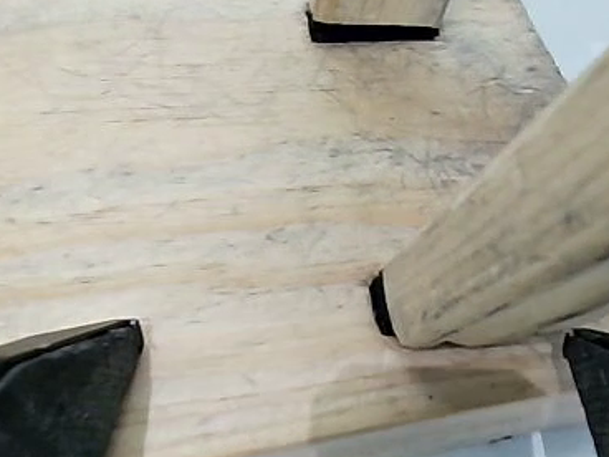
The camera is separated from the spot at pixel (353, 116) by 13.2 centimeters.
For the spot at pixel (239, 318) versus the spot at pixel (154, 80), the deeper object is the spot at pixel (154, 80).
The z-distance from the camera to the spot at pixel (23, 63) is 14.1 centimeters.
